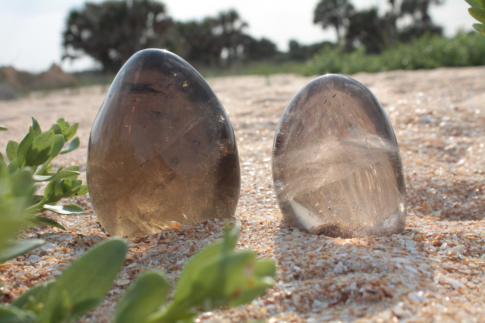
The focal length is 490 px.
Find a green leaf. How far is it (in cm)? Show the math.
Pixel: (85, 281)
Endpoints: (44, 322), (125, 240)
Apparent span = √((125 - 44)² + (322 - 240)²) = 115 px
Physical span ≈ 3.7 cm
Distance = focal length · physical span / apparent span = 490 · 3.7 / 115 = 15.8 cm
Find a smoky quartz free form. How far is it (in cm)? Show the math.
Pixel: (160, 149)
Endpoints: (157, 230), (163, 50)
Apparent span = √((163 - 157)² + (230 - 50)²) = 180 px
Physical span ≈ 8.8 cm
Distance = focal length · physical span / apparent span = 490 · 8.8 / 180 = 24.0 cm
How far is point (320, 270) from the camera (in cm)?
19.9
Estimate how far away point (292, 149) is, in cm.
24.6
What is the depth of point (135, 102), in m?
0.235
